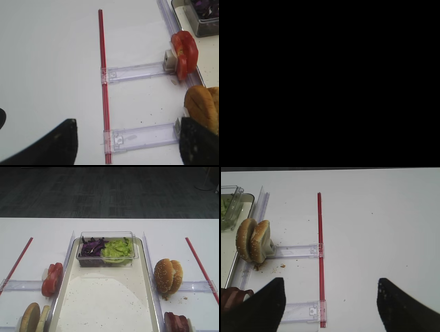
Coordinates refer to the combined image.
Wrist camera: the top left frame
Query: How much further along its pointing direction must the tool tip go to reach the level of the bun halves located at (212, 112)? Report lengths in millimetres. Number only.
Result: 119
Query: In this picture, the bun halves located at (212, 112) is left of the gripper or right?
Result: right
